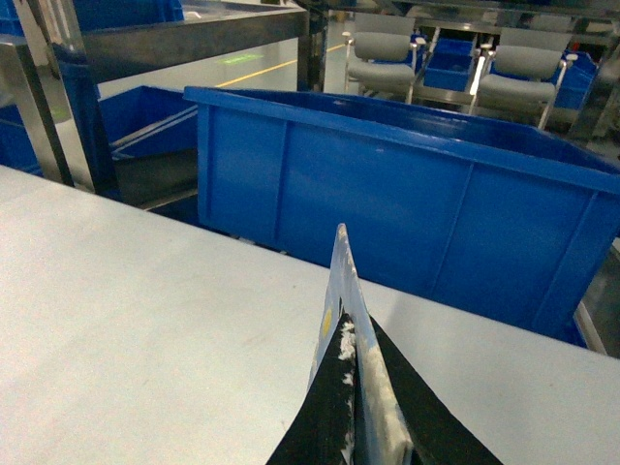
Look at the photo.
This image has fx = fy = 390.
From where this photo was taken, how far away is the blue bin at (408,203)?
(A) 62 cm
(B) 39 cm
(B) 39 cm
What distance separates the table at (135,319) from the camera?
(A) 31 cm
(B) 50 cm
(A) 31 cm
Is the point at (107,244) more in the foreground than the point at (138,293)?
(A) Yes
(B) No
(B) No
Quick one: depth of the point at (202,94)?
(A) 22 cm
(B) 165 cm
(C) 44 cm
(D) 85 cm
(C) 44 cm
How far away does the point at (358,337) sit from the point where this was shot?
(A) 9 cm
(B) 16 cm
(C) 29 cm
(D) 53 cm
(A) 9 cm
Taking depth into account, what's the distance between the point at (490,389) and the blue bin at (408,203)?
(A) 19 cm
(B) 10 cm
(A) 19 cm
